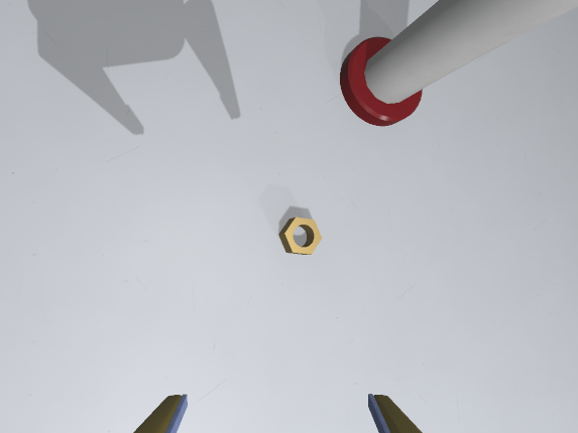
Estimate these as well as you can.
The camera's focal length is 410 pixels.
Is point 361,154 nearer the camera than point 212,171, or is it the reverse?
point 212,171
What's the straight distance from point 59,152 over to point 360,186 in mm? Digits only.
275
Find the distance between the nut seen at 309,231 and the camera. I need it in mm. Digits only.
385
